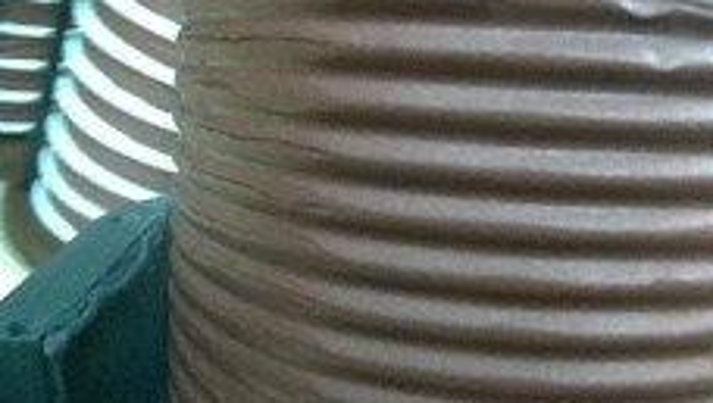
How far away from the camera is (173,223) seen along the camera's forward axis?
7.5cm

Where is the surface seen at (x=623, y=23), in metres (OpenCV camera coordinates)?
(0.020, -0.013, 0.049)

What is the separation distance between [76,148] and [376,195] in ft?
0.649

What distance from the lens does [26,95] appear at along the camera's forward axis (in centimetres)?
27.0

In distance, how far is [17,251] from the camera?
0.241 metres

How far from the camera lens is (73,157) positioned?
0.229m

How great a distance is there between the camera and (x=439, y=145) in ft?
0.168

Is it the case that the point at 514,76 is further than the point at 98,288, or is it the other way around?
the point at 98,288

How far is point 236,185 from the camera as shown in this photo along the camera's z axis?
61mm

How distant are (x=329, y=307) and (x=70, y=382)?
1.06 inches

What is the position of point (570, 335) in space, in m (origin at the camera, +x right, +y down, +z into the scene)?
(0.017, 0.011, 0.052)

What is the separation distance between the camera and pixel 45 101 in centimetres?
24.6

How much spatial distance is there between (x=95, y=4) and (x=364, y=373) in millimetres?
193

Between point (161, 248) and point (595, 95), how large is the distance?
0.175 ft

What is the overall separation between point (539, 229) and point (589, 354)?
0.036 ft

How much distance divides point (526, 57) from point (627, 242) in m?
0.016

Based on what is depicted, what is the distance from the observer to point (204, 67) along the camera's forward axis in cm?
6.5

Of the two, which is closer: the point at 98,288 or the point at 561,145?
the point at 561,145

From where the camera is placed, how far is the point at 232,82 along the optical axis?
6.1 cm

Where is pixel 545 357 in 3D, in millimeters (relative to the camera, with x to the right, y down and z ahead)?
(15, 12, 53)
